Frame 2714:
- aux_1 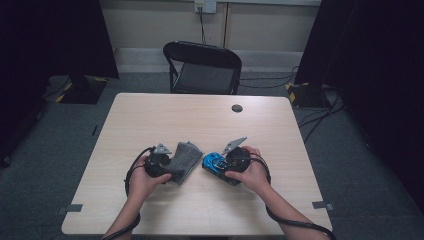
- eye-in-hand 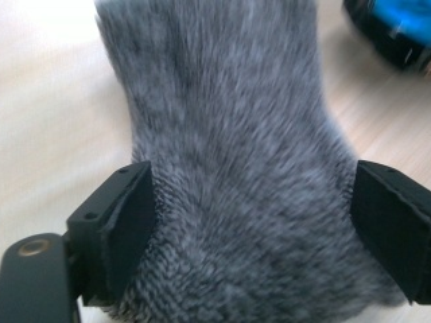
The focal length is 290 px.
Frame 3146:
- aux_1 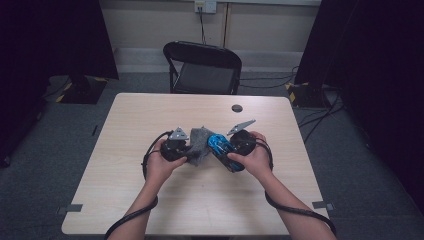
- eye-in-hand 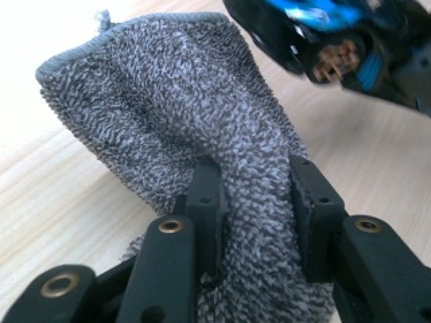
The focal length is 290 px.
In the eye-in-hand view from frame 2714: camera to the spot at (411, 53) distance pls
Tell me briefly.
Estimated at 143 millimeters.
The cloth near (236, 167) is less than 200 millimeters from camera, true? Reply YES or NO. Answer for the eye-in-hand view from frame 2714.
YES
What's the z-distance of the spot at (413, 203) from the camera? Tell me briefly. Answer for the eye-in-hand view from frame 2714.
68 millimeters.
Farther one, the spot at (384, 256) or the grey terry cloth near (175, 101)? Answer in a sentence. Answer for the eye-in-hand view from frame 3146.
I think the grey terry cloth near (175, 101).
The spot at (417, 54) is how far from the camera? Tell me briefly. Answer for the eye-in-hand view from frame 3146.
110 millimeters.
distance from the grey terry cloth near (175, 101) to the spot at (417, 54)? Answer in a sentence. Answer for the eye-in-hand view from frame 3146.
It's about 95 millimeters.
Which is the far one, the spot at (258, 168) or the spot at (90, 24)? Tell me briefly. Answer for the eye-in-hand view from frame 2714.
The spot at (90, 24), by depth.
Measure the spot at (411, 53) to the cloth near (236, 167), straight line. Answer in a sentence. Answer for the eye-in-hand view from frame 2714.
That's roughly 117 millimeters.
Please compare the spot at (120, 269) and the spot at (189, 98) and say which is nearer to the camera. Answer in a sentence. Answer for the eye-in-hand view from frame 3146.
The spot at (120, 269) is nearer the lens.
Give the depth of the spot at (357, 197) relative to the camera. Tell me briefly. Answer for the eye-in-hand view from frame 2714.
Roughly 88 millimeters.
